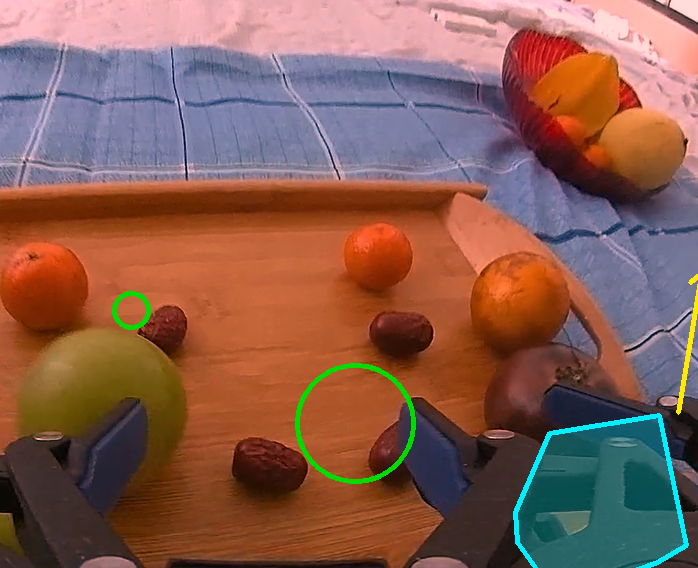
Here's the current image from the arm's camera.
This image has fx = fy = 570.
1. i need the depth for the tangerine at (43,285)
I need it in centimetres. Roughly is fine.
22
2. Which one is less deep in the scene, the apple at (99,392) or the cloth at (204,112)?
apple
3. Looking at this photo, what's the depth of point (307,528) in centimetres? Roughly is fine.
20
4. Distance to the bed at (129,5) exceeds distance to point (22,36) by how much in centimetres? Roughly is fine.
12
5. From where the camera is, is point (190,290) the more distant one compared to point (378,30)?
No
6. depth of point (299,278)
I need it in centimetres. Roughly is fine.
30
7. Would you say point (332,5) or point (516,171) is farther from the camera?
point (332,5)
